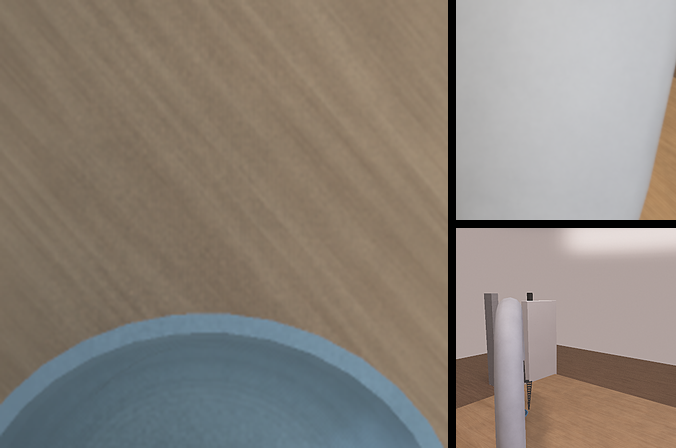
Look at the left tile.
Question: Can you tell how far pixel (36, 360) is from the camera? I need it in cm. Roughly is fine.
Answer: Approximately 16 centimeters.

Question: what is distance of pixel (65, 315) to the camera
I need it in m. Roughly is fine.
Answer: About 0.16 meters from the camera.

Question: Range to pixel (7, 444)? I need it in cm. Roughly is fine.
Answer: 14 centimeters from the camera.

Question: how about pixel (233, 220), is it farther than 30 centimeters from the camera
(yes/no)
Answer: No

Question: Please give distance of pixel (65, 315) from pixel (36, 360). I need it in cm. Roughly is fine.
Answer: 1 centimeter or so.

